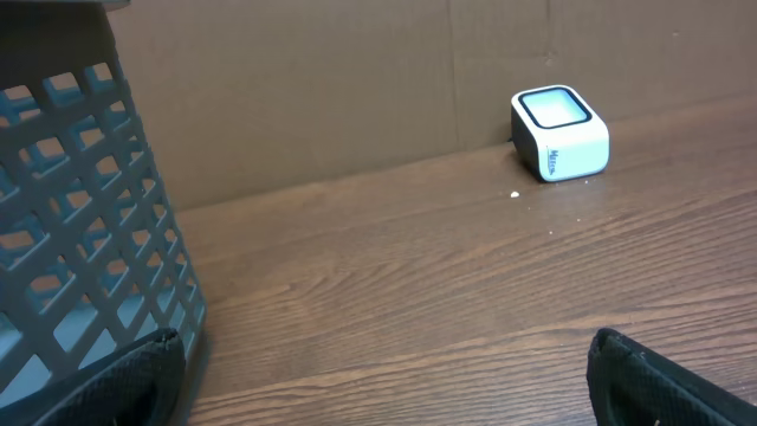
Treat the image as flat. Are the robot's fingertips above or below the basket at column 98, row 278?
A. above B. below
B.
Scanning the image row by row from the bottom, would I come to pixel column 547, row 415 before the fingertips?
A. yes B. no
A.
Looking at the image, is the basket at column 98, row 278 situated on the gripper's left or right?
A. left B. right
A.
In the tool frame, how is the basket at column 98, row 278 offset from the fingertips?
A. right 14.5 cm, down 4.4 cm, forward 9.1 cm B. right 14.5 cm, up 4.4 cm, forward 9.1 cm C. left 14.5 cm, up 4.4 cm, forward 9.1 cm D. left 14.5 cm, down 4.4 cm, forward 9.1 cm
D.
